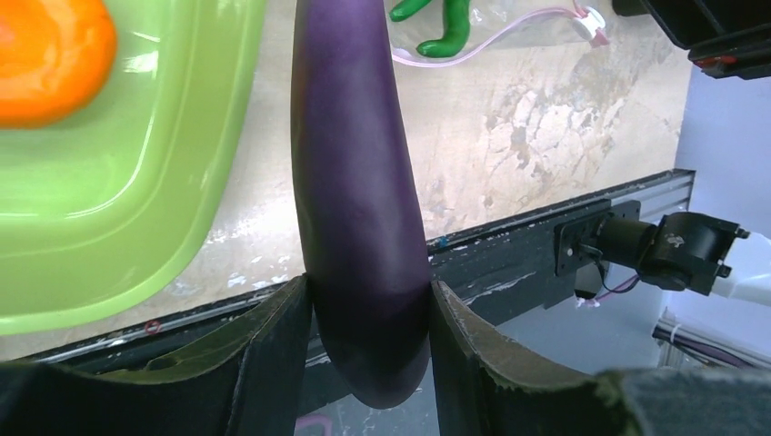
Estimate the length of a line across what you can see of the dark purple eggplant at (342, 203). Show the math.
Physical size ≈ 4.1 cm
Opposite edges: (297, 211), (416, 192)
Size in the image = √((416 − 297)² + (211 − 192)²) = 121 px
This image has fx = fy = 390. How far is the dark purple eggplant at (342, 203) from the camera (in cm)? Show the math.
Distance from the camera = focal length × physical size / size in the image = 390 × 4.1 / 121 = 13.2 cm
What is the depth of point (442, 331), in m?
0.105
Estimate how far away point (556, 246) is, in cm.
49.1
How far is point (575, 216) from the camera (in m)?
0.502
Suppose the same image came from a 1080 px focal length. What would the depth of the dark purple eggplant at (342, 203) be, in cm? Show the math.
Distance from the camera = focal length × physical size / size in the image = 1080 × 4.1 / 121 = 36.6 cm
